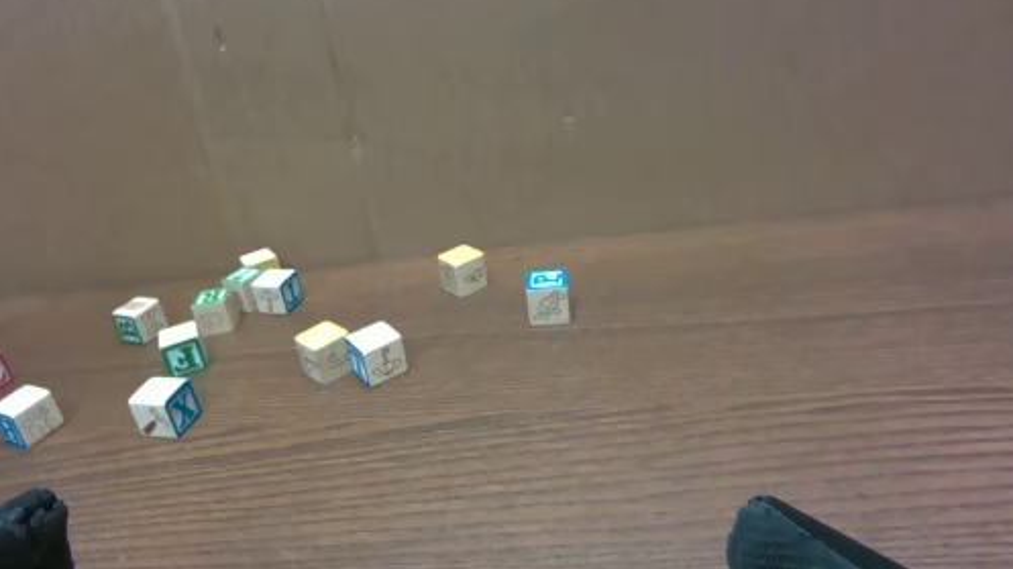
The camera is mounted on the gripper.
Q: Which of the whitish cube near 378,359 or the small letter cube near 547,280 would a right-to-left scan of the image pass over first?
A: the small letter cube
Q: To push the whitish cube near 378,359 away from the small letter cube near 547,280, should I put my hand on the left or right side of the whitish cube near 378,359, as seen from the camera?
A: right
